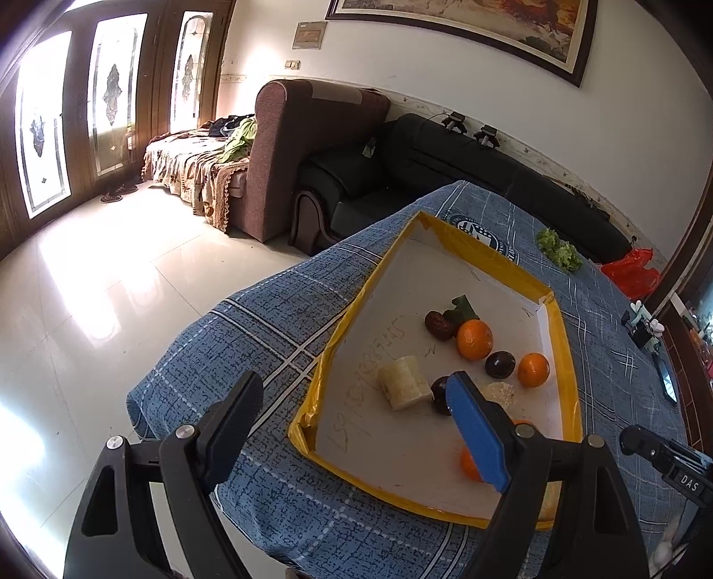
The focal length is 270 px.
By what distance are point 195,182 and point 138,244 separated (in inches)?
21.02

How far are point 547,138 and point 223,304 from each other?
1.923 m

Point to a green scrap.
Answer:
[461,310]

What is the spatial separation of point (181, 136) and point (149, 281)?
4.772ft

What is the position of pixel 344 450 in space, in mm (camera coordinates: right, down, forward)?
(-7, 93, 152)

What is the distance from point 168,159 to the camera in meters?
1.492

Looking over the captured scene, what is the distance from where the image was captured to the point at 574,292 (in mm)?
416

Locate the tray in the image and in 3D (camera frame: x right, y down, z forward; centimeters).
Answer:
[566,356], at (23.3, 6.3, 23.2)

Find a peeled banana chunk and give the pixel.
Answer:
(404,389)

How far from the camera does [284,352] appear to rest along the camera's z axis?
0.192m

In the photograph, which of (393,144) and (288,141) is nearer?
(288,141)

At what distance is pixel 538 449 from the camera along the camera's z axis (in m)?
0.058

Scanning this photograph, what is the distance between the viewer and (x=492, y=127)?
1333 millimetres

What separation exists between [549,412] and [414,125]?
5.543ft

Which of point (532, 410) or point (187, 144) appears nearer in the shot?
point (532, 410)

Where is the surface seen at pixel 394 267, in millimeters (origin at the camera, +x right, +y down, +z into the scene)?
(42, -35, 292)

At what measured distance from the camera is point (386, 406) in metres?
0.181

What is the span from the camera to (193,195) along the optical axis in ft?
4.824

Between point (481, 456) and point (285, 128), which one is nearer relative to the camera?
point (481, 456)

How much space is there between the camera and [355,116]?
1317 mm
